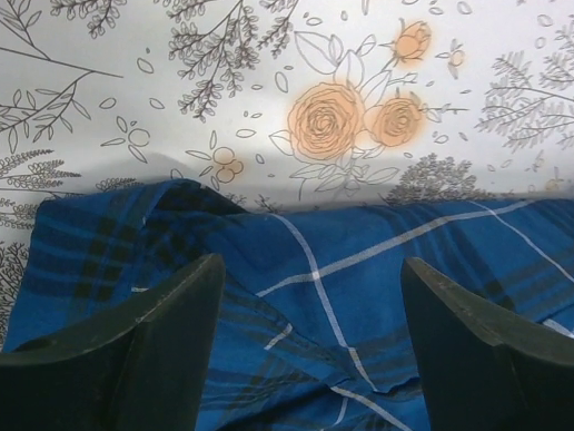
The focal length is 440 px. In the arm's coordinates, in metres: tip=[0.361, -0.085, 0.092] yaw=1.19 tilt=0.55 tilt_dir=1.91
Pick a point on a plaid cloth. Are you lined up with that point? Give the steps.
Plaid cloth: at (313, 394)
Spot straight below the gripper: (246, 179)
Offset right in the image ≈ 0.031 m
Offset up in the image ≈ -0.167 m
Image right, in the arm's axes = (cos(yaw), sin(yaw)) = (cos(1.19), sin(1.19)) = (0.372, 0.928)
Image up, in the arm's axes = (-sin(yaw), cos(yaw)) = (-0.928, 0.372)
Move = offset right × image right + offset up × image up = 0.031 × (0.372, 0.928) + (-0.167) × (-0.928, 0.372) = (0.167, -0.033) m
Goal = tip + move = (0.361, -0.085) + (0.167, -0.033) = (0.528, -0.118) m
Length of the move = √(0.167² + (-0.033)²) = 0.170 m
Lined up (within 0.02 m)? 0.170 ≥ 0.02, so no
